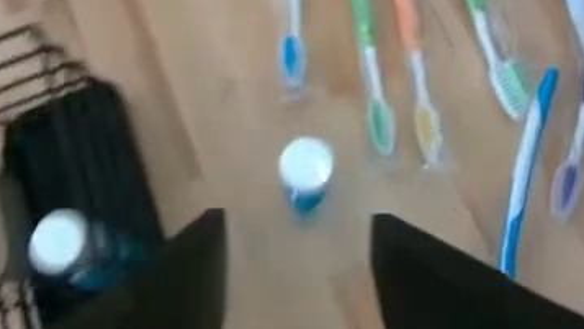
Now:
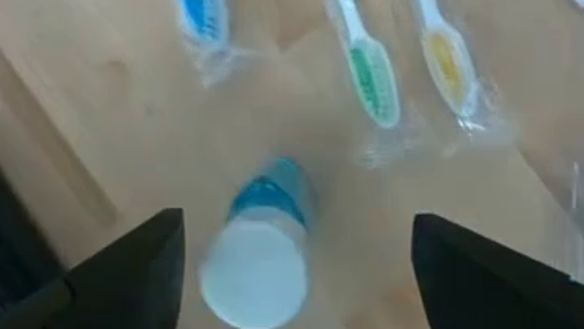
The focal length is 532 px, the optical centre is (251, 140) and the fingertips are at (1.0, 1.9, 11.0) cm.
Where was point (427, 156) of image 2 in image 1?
[403, 178]
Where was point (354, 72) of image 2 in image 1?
[370, 119]
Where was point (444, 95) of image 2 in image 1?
[420, 144]
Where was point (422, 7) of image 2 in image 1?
[419, 93]
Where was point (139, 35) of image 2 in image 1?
[250, 67]
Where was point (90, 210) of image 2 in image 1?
[186, 169]
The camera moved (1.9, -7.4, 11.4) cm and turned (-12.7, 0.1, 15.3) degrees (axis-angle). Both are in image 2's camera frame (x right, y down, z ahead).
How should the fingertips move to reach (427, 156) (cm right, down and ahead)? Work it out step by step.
Match in image 1: (403, 178)
Lens distortion: small
Without the rotation = (403, 178) rotated by (12.7, -0.1, -15.3) degrees = (393, 18)
Disparity in y = 18 - 156 = -138 px
Pixels from centre = 18 - 140 = -122 px
Depth = (focal length · move down - pixels from centre · move ahead) / disparity = (532 · (-7.4) - (-122) · 11.4) / (-138) = (-3936.8 - (-1390.8)) / (-138) = -2546 / (-138) = 18.4 cm
Right of the camera = (x - centre x) · depth / focal length = (427 - 251) · 18.4 / 532 = 6.1 cm
Down from the camera = (y - centre y) · depth / focal length = (156 - 140) · 18.4 / 532 = 0.6 cm
Offset = (right, down, depth) - fingertips = (6.1, 0.6, 18.4) - (1.0, 1.9, 11.0) = (5.1, -1.3, 7.4) cm
Between the fingers? no
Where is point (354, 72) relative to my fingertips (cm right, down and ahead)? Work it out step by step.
Match in image 1: (370, 119)
Lens distortion: small
Without the rotation = (370, 119) rotated by (12.7, -0.1, -15.3) degrees = (348, -33)
Disparity in y = -33 - 72 = -105 px
Pixels from centre = -33 - 140 = -173 px
Depth = (focal length · move down - pixels from centre · move ahead) / disparity = (532 · (-7.4) - (-173) · 11.4) / (-105) = (-3936.8 - (-1972.2)) / (-105) = -1964.6 / (-105) = 18.7 cm
Right of the camera = (x - centre x) · depth / focal length = (354 - 251) · 18.7 / 532 = 3.6 cm
Down from the camera = (y - centre y) · depth / focal length = (72 - 140) · 18.7 / 532 = -2.4 cm
Offset = (right, down, depth) - fingertips = (3.6, -2.4, 18.7) - (1.0, 1.9, 11.0) = (2.6, -4.3, 7.7) cm
Between the fingers? no
